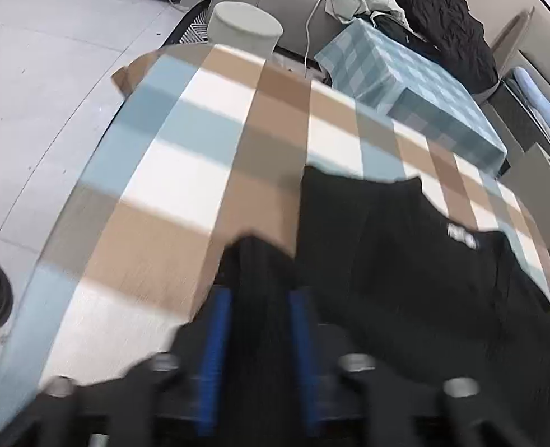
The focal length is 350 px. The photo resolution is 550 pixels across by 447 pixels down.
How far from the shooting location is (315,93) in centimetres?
45.0

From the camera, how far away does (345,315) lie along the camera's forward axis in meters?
0.231

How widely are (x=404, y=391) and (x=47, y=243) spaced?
0.213 metres

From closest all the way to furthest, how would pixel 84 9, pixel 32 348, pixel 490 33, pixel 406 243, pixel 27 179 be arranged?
pixel 32 348 → pixel 406 243 → pixel 27 179 → pixel 84 9 → pixel 490 33

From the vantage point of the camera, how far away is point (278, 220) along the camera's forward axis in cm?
28.3

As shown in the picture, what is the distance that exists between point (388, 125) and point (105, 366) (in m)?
0.491

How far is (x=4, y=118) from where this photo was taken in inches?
30.34

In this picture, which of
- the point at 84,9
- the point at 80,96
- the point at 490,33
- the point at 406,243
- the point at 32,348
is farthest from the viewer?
the point at 490,33

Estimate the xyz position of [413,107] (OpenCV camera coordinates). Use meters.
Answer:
(0.488, -0.399, 1.080)

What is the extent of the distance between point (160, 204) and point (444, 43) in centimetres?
189.9

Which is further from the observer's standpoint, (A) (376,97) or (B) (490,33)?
(B) (490,33)

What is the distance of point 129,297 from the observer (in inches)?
7.62

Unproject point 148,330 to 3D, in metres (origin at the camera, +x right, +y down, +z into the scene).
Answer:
(-0.075, 0.064, 0.187)

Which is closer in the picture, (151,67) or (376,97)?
(151,67)

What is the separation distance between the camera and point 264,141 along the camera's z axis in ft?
1.105

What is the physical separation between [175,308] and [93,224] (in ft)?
0.264

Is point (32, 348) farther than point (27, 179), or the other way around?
point (27, 179)

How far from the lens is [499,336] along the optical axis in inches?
11.80

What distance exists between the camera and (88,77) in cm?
102.7

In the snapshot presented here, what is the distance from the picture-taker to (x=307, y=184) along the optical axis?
0.993 ft

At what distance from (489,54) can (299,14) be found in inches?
45.79

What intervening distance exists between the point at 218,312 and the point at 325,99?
41.3cm

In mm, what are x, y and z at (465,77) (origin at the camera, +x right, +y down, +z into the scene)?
(1088, -816, 1596)
